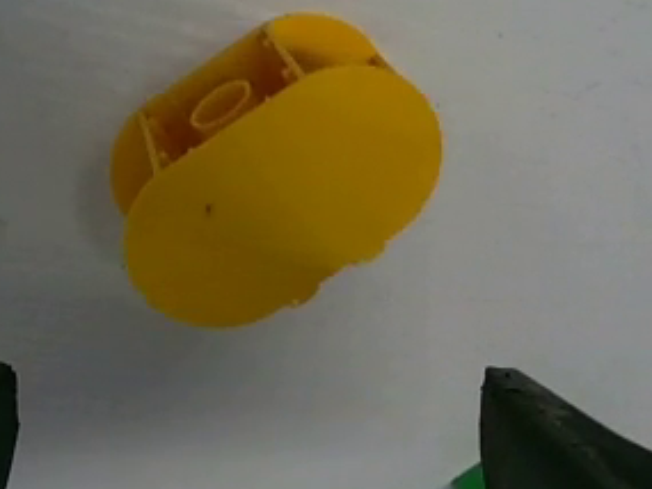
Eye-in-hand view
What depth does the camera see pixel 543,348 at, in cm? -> Roughly 25 cm
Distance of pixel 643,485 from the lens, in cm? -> Roughly 9 cm
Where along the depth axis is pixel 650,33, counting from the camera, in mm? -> Roughly 206 mm
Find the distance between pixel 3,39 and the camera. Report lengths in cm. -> Roughly 17 cm
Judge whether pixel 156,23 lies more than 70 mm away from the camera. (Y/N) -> Y
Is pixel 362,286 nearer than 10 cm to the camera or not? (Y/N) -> N
